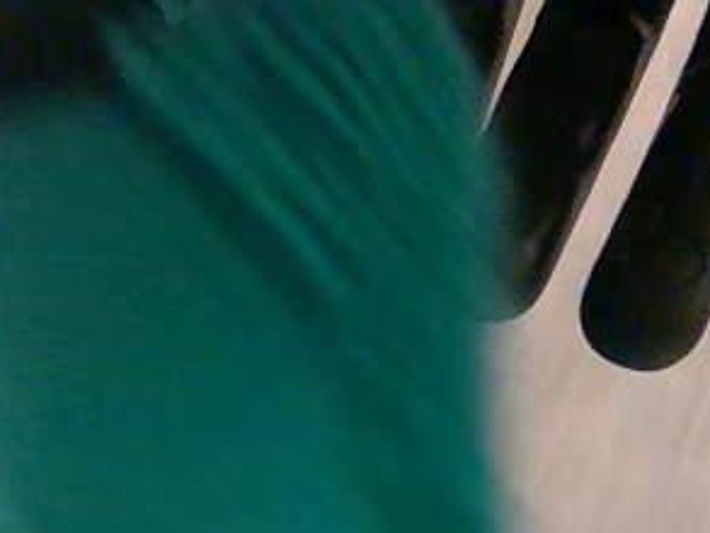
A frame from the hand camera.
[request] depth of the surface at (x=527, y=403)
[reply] 55.5 centimetres
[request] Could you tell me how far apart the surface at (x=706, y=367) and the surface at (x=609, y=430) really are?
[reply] 6.3 centimetres
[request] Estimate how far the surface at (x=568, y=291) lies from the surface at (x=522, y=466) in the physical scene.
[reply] 10.5 centimetres
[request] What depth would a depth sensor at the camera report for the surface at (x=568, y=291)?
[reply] 54.7 centimetres
